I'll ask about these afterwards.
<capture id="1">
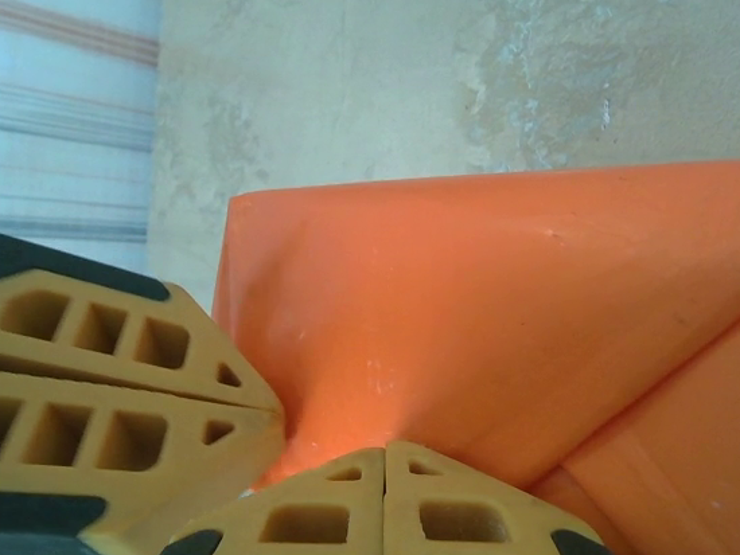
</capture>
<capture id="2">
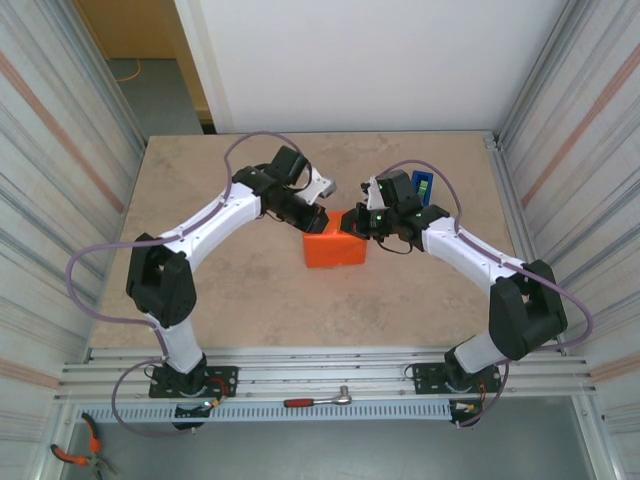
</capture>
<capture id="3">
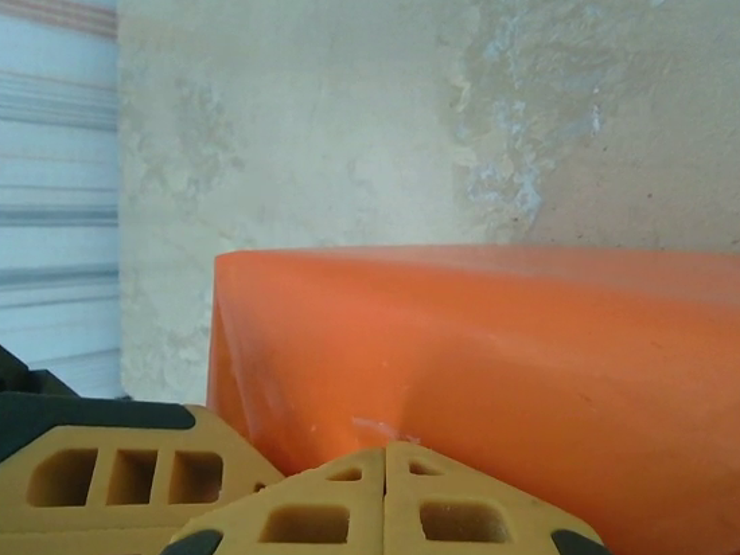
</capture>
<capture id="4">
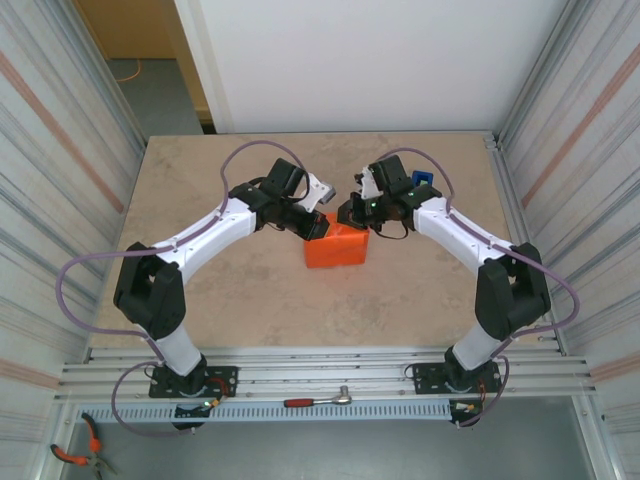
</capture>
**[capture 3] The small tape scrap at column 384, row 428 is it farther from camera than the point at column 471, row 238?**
No

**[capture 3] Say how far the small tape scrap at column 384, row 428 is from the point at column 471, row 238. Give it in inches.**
7.2

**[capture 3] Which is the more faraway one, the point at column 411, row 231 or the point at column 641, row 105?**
point at column 411, row 231

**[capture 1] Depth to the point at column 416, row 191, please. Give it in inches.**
3.9

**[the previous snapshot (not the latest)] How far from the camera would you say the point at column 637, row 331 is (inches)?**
2.8

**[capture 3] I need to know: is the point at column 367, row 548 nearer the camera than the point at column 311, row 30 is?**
Yes

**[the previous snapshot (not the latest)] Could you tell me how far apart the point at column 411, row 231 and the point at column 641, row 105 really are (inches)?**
5.2

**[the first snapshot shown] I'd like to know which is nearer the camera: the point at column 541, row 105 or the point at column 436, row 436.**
point at column 436, row 436

